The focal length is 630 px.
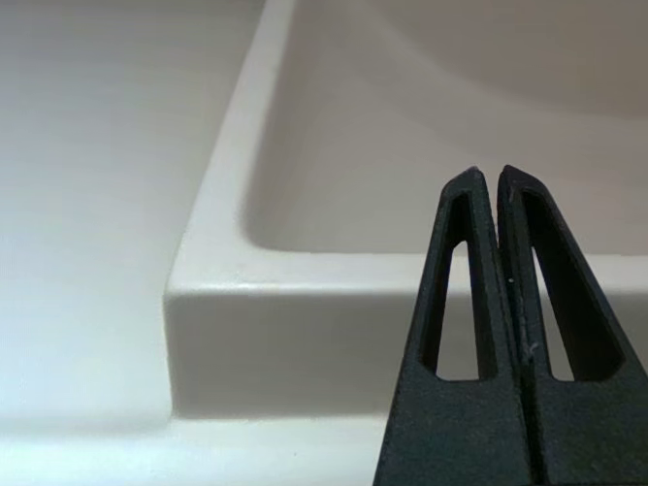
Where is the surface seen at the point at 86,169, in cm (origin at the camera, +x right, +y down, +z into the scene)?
(-10.6, -3.4, 31.1)

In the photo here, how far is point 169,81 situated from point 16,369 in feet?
0.615

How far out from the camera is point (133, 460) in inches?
7.77

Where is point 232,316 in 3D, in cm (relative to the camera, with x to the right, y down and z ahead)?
(-2.4, 2.0, 17.7)

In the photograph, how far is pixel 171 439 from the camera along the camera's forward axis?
20.1 cm

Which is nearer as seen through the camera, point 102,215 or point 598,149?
point 102,215

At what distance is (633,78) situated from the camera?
436 millimetres

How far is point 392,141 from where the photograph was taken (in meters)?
0.362

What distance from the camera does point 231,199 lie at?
19.3 cm

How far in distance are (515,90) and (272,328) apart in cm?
33.6

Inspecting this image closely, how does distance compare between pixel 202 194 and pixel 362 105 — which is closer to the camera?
pixel 202 194

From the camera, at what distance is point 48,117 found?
0.343m

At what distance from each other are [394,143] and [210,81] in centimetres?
10.7

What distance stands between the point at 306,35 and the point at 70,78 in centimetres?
14.1

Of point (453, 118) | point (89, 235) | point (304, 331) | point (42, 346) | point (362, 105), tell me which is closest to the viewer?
point (304, 331)

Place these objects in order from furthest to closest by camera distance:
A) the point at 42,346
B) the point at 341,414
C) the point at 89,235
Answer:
the point at 89,235 > the point at 42,346 > the point at 341,414

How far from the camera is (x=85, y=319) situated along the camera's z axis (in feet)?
0.808

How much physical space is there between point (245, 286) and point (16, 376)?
0.338 ft

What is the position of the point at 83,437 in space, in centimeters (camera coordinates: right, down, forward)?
(-7.0, 5.7, 20.5)

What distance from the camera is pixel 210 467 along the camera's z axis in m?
0.194

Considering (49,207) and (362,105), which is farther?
(362,105)

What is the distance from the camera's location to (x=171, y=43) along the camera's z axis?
1.315 feet

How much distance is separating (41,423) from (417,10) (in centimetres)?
33.8
